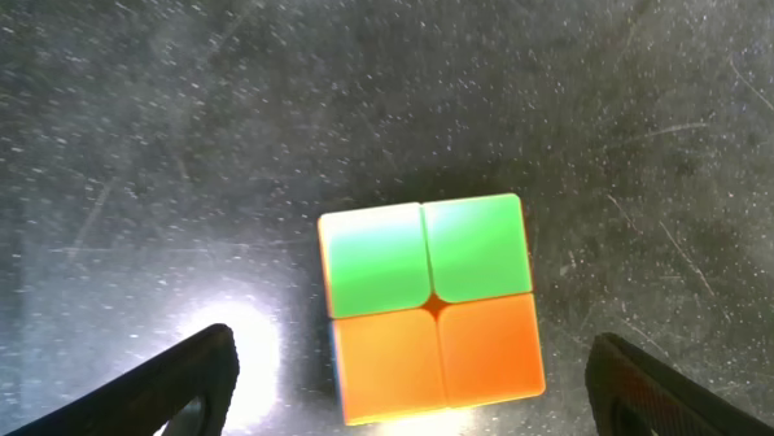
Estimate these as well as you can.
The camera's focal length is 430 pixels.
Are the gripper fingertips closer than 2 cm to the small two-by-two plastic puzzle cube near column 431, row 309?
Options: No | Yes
Yes
